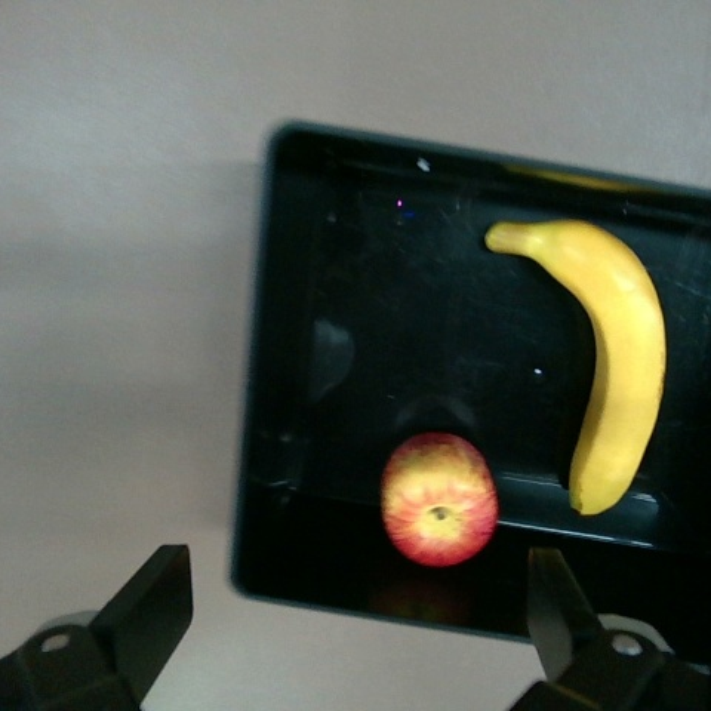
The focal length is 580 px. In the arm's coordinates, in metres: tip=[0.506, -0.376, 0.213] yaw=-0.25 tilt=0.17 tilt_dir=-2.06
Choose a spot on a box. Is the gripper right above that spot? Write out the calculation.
Box: pixel (396, 329)
Where the gripper would land: (392, 376)
Offset right in the image ~ 0.003 m
Offset up in the image ~ 0.031 m
Image right, in the arm's axes = (cos(yaw), sin(yaw)) = (cos(-0.25), sin(-0.25)) = (0.969, -0.247)
Image up, in the arm's axes = (-sin(yaw), cos(yaw)) = (0.247, 0.969)
Move = offset right * image right + offset up * image up = 0.003 * (0.969, -0.247) + 0.031 * (0.247, 0.969) = (0.011, 0.029) m
New position = tip + move = (0.506, -0.376) + (0.011, 0.029) = (0.517, -0.347) m
Length of the move = sqrt(0.011**2 + 0.029**2) = 0.031 m
Lined up (within 0.02 m)? 0.031 >= 0.02, so no
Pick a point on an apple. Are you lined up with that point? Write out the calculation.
Apple: pixel (439, 492)
Where the gripper would land: (392, 376)
Offset right in the image ~ 0.028 m
Offset up in the image ~ -0.050 m
Image right, in the arm's axes = (cos(yaw), sin(yaw)) = (cos(-0.25), sin(-0.25)) = (0.969, -0.247)
Image up, in the arm's axes = (-sin(yaw), cos(yaw)) = (0.247, 0.969)
Move = offset right * image right + offset up * image up = 0.028 * (0.969, -0.247) + (-0.050) * (0.247, 0.969) = (0.015, -0.055) m
New position = tip + move = (0.506, -0.376) + (0.015, -0.055) = (0.521, -0.431) m
Length of the move = sqrt(0.015**2 + (-0.055)**2) = 0.057 m
Lined up (within 0.02 m)? 0.057 >= 0.02, so no
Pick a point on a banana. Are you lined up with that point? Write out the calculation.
Banana: pixel (584, 255)
Where the gripper would land: (392, 376)
Offset right in the image ~ 0.107 m
Offset up in the image ~ 0.077 m
Image right, in the arm's axes = (cos(yaw), sin(yaw)) = (cos(-0.25), sin(-0.25)) = (0.969, -0.247)
Image up, in the arm's axes = (-sin(yaw), cos(yaw)) = (0.247, 0.969)
Move = offset right * image right + offset up * image up = 0.107 * (0.969, -0.247) + 0.077 * (0.247, 0.969) = (0.123, 0.048) m
New position = tip + move = (0.506, -0.376) + (0.123, 0.048) = (0.629, -0.328) m
Length of the move = sqrt(0.123**2 + 0.048**2) = 0.132 m
Lined up (within 0.02 m)? 0.132 >= 0.02, so no
